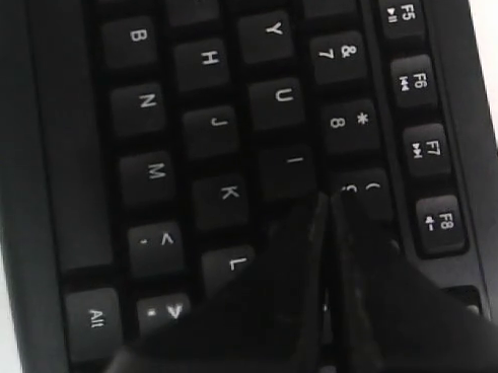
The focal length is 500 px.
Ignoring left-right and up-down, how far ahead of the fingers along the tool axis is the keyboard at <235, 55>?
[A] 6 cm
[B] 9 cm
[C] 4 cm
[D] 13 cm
[C]
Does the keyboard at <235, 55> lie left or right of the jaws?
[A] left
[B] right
[A]
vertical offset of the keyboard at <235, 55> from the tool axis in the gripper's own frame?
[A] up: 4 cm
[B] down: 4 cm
[A]
